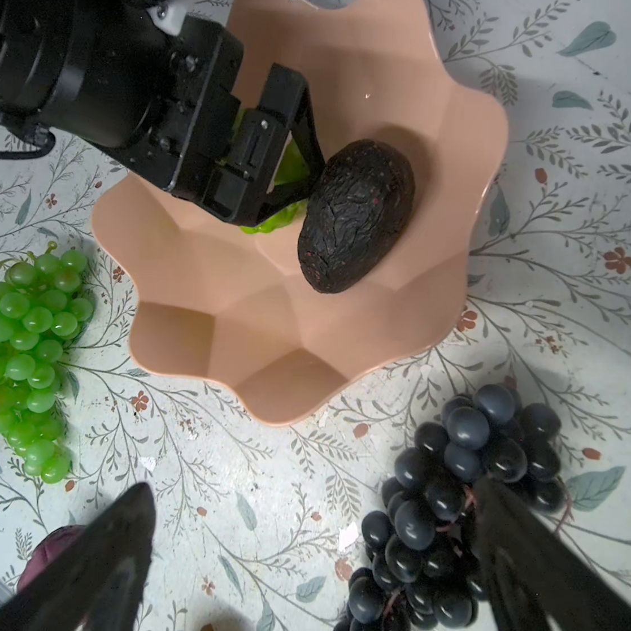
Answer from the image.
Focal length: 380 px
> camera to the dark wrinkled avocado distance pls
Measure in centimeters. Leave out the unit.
21.2
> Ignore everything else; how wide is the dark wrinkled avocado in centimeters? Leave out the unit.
5.6
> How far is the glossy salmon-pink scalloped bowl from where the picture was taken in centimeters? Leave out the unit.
25.4
